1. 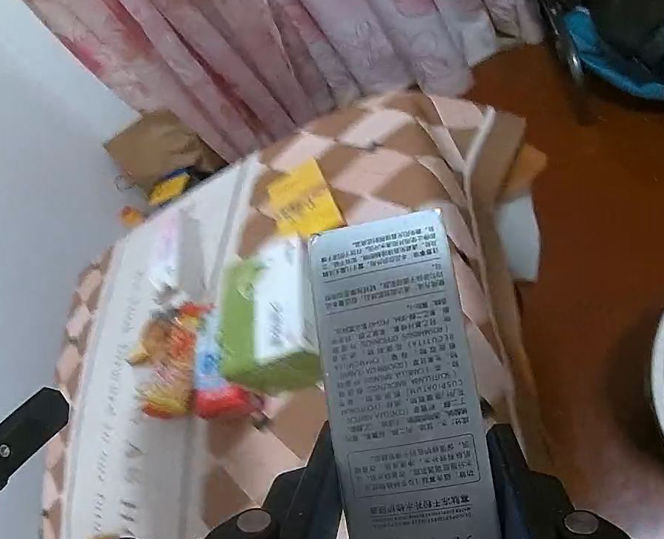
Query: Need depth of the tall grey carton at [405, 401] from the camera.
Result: Around 0.094 m.
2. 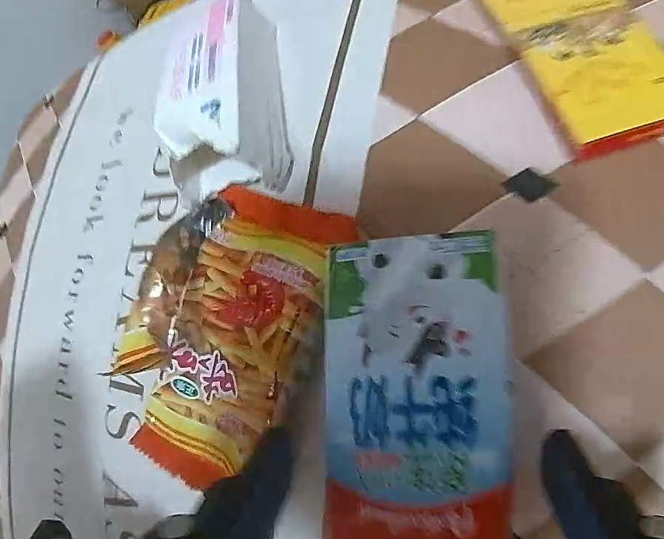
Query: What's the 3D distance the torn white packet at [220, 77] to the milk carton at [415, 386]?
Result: Around 0.150 m.
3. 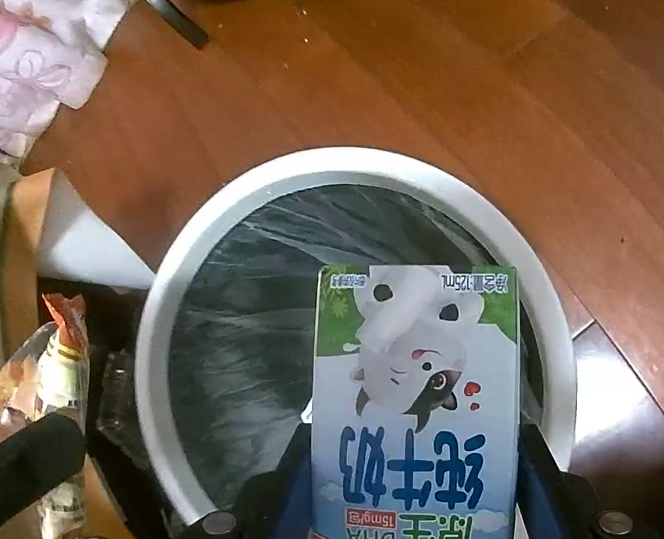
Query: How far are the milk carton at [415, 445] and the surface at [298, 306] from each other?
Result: Around 0.271 m.
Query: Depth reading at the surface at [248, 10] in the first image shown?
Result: Around 0.861 m.
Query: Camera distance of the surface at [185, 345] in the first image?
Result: Around 0.383 m.
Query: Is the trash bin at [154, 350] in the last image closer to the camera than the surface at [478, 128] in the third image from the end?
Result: Yes.
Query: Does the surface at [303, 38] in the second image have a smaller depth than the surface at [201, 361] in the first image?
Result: Yes.
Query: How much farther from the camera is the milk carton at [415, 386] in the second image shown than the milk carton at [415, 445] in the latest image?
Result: 0.024 m.
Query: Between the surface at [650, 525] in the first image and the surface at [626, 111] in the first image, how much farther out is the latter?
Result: Around 0.334 m.
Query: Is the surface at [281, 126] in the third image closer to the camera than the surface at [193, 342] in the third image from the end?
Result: No.
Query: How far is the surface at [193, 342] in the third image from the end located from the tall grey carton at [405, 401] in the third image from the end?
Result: Around 0.316 m.
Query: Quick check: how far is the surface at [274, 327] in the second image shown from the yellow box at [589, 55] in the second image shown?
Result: Around 0.157 m.
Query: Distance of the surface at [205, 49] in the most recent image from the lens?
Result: Around 0.695 m.
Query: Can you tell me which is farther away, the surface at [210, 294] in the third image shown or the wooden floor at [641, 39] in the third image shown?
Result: The wooden floor at [641, 39] in the third image shown.
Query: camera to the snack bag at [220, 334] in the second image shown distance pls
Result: Around 0.170 m.
